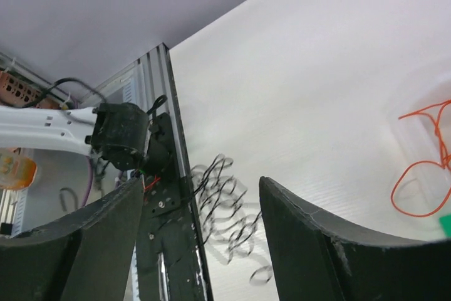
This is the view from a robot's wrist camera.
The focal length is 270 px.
<question>Distance from the end of the fingers to the black curls @ (222, 203), please. Answer in centimetres. Roughly is fine. Just the number.</question>
<answer>26</answer>
